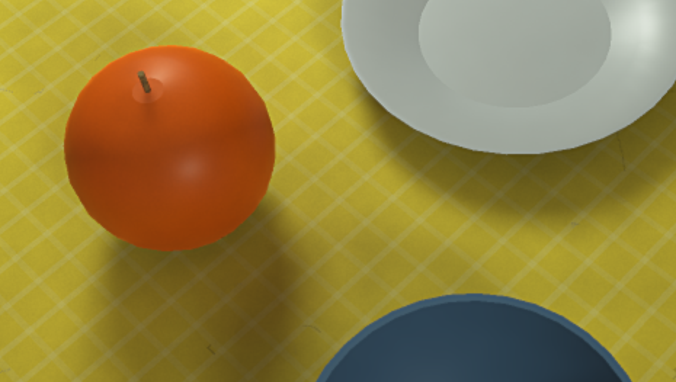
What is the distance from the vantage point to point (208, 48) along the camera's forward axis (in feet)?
1.719

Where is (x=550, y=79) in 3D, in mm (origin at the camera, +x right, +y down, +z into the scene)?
(95, -50, 489)

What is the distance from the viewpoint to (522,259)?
44.7cm

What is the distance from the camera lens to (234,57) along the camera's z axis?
51.9cm

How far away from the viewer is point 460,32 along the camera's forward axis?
1.669 ft

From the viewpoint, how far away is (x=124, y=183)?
411 millimetres

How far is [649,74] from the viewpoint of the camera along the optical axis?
0.472 meters

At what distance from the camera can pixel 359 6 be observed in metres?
0.507

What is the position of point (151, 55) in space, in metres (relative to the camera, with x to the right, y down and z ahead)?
(-0.071, -0.052, 0.429)

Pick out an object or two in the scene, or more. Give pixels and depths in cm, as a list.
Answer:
- plate (516, 21): 50.9 cm

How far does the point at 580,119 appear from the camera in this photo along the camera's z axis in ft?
1.525
